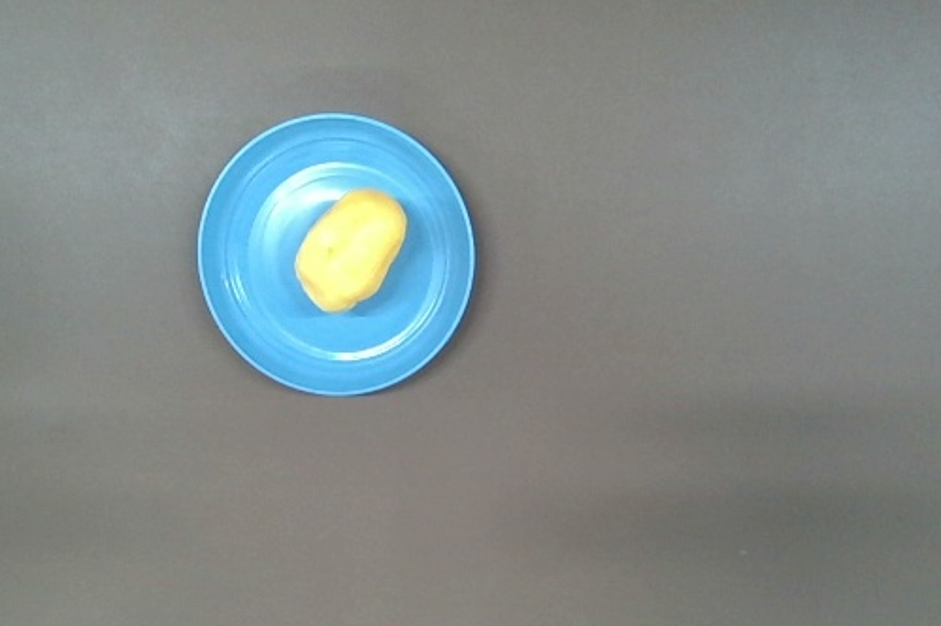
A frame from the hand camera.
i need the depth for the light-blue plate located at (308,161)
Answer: 52.4cm
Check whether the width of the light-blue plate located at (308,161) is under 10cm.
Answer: nope
